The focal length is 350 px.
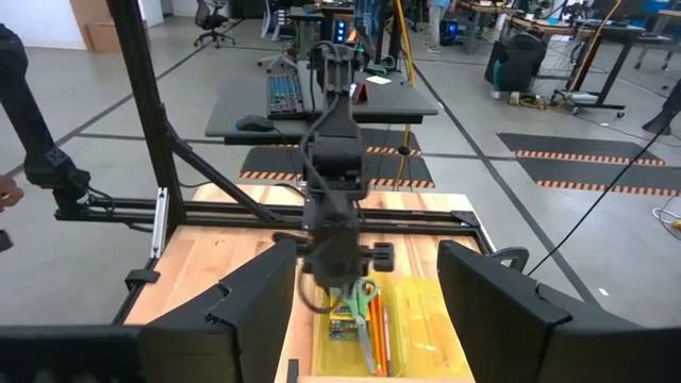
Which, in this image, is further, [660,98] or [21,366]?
[660,98]

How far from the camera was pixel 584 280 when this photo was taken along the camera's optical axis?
75.76 inches

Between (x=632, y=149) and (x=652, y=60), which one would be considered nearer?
(x=632, y=149)

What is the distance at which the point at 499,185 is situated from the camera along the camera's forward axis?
2.72 meters

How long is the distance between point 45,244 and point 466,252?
2436mm

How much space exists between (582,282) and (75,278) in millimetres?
2699

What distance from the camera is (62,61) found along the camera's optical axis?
4642 mm

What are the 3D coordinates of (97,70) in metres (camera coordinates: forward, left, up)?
(4.401, 3.091, 1.580)

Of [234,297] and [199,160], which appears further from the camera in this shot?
[199,160]

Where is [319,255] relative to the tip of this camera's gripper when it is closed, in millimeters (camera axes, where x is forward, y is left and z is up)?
(343, 33, -64)

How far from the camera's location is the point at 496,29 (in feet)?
20.46

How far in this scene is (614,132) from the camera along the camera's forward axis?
12.456 feet

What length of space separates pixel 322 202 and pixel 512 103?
15.427 ft

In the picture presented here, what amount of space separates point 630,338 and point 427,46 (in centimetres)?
725.8

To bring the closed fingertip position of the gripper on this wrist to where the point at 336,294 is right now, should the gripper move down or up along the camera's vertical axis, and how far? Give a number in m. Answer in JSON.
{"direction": "down", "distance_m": 0.167}

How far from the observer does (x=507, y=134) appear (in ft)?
11.63

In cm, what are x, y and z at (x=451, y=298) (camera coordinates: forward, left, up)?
(9.6, -3.2, -2.9)

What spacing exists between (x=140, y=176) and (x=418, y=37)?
20.015 ft

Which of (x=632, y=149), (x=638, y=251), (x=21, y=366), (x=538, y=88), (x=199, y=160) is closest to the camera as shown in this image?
(x=21, y=366)

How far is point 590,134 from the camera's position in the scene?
3.69m

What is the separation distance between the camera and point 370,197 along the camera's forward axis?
97.4 centimetres

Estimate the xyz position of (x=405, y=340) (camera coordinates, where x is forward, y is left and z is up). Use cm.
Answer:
(60.4, -12.2, -26.1)

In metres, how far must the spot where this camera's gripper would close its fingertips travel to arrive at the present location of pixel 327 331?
0.56

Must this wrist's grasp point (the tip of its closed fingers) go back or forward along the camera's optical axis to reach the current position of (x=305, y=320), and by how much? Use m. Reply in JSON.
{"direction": "forward", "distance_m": 0.523}

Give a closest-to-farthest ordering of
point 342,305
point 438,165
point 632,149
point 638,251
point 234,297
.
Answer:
1. point 234,297
2. point 342,305
3. point 638,251
4. point 438,165
5. point 632,149

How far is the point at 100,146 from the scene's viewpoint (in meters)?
2.80

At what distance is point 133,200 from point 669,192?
12.370 ft
